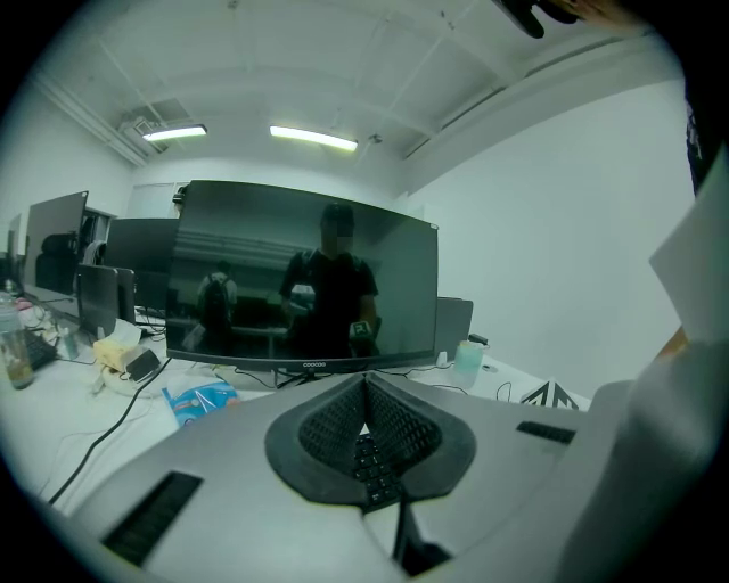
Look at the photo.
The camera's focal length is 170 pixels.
proximity winner the spot at pixel (489, 163) vs the spot at pixel (238, 148) - The spot at pixel (489, 163).
the spot at pixel (343, 153) distance from viewpoint - 109.6 inches.
dark monitor pixel - (302, 280)
